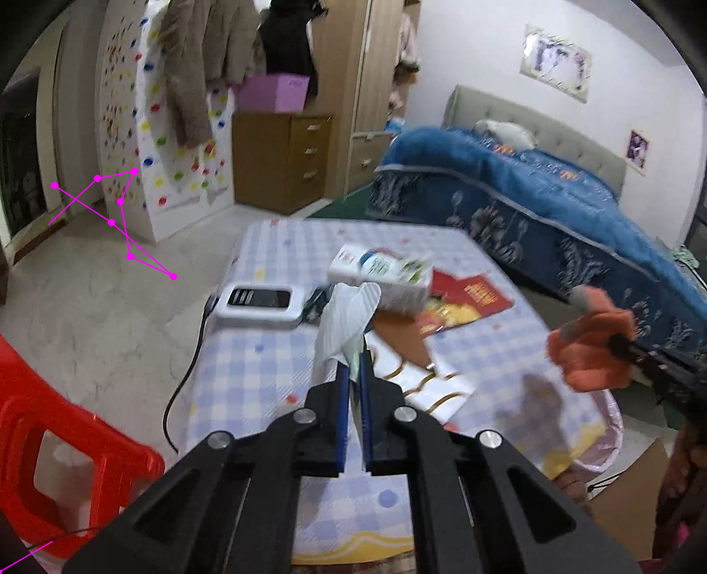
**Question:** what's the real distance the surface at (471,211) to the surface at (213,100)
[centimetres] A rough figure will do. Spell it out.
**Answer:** One hundred forty-one centimetres

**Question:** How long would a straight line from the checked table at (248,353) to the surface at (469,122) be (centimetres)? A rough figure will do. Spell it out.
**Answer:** Two hundred fifty-seven centimetres

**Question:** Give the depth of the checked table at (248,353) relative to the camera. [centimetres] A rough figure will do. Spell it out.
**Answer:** Twenty-five centimetres

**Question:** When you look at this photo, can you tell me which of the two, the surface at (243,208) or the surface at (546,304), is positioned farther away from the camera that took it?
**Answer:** The surface at (243,208)

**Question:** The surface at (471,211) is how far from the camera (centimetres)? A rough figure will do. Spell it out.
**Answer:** Sixty-one centimetres

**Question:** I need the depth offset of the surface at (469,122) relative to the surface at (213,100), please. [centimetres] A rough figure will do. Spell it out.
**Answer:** Eighty-six centimetres

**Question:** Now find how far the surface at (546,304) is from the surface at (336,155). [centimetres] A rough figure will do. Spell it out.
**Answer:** One hundred forty-three centimetres

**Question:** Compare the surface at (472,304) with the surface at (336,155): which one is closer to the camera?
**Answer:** The surface at (472,304)

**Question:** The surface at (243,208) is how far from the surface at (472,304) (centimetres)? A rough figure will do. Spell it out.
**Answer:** One hundred fifty-five centimetres

